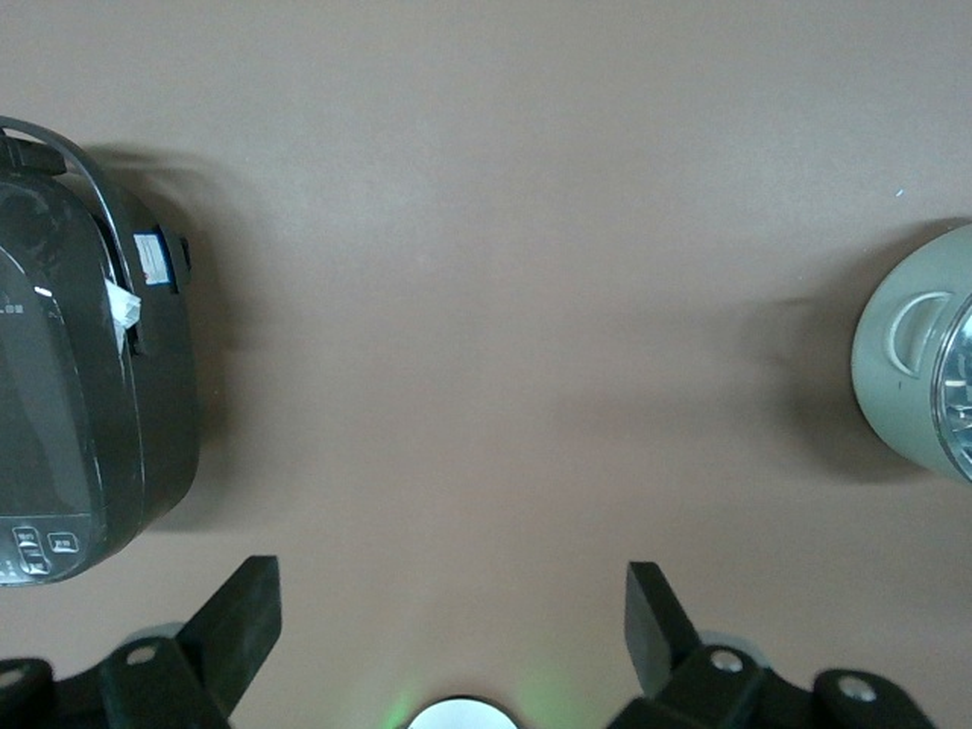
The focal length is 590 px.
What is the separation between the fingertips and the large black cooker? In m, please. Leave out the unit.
0.431

